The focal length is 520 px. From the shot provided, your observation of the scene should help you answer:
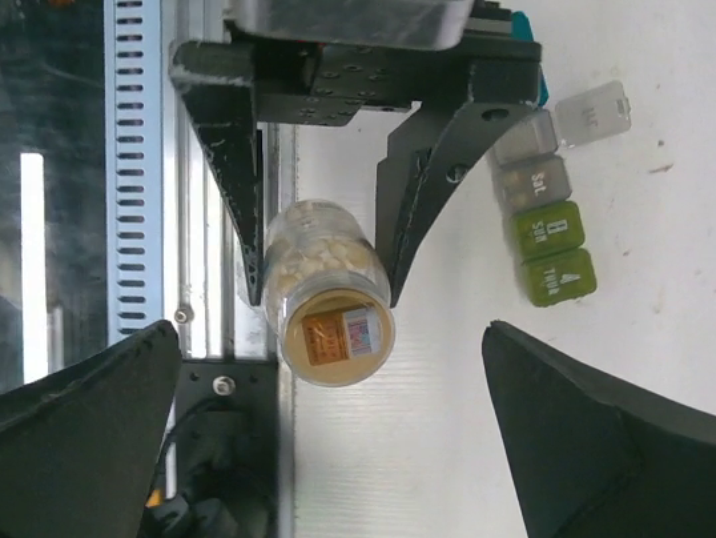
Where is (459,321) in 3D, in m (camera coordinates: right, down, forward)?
(0.066, 0.034, 0.341)

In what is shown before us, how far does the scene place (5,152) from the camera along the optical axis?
33.9 centimetres

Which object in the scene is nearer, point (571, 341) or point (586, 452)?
point (586, 452)

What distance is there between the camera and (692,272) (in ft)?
1.11

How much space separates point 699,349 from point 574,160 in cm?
14.7

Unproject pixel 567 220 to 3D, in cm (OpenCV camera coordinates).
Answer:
(12.3, -2.9, 30.9)

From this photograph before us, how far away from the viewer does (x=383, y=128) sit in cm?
33.4

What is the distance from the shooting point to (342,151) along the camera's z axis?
335 millimetres

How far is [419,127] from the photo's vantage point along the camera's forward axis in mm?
181

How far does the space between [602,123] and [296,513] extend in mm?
310

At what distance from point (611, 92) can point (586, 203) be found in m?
0.08

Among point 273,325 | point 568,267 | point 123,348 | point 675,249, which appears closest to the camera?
point 123,348

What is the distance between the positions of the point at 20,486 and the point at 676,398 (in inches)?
14.81

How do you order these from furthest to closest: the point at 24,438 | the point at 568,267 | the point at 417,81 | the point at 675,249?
the point at 675,249 > the point at 568,267 > the point at 417,81 > the point at 24,438

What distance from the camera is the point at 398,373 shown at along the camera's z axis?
0.34 metres

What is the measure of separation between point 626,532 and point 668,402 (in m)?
0.03

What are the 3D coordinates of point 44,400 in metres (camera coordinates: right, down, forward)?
(-0.053, 0.022, 0.085)

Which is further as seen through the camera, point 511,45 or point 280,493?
point 280,493

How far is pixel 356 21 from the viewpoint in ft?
0.29

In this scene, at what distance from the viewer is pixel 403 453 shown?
1.139 ft

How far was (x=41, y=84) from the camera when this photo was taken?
0.34 metres

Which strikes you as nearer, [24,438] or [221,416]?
[24,438]

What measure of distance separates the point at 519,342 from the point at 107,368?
92 millimetres
